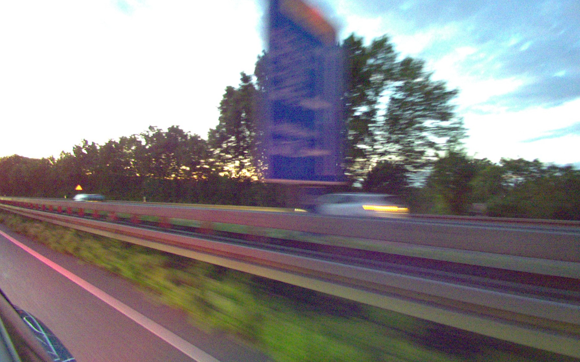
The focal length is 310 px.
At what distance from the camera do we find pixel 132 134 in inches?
1483

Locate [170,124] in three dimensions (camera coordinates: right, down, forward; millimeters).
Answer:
(-14091, -6457, 36109)

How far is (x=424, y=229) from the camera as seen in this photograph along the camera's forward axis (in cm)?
1089

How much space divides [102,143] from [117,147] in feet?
7.91

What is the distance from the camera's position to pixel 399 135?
18172 millimetres

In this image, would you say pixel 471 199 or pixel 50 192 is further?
pixel 50 192

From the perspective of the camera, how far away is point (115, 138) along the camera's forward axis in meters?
44.3

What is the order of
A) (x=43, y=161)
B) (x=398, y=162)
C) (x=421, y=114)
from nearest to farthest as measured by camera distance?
1. (x=398, y=162)
2. (x=421, y=114)
3. (x=43, y=161)

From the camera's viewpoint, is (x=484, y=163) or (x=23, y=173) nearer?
(x=484, y=163)

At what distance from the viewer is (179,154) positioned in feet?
103

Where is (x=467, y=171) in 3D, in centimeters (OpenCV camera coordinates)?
(1441, -76, 2507)

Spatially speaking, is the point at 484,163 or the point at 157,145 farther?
the point at 157,145

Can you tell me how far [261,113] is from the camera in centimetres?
441

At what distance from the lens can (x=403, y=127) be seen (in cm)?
1523

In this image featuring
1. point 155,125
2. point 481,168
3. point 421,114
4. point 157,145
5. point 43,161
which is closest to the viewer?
point 421,114

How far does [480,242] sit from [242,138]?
1799 cm

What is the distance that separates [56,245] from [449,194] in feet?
92.9

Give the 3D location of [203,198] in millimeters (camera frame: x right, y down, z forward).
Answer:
(-8589, 1710, 30281)

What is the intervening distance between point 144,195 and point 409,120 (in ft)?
113

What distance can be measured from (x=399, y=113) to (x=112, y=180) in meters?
41.6

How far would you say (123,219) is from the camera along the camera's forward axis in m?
8.29

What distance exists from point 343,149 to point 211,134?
22.8m

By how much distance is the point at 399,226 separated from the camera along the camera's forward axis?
11427 millimetres
